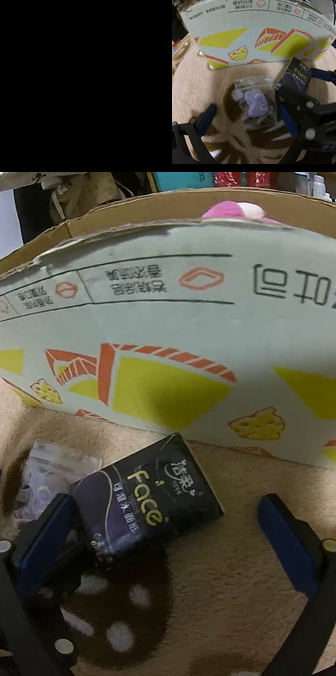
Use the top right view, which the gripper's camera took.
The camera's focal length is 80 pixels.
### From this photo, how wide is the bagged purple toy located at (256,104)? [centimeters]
5.3 centimeters.

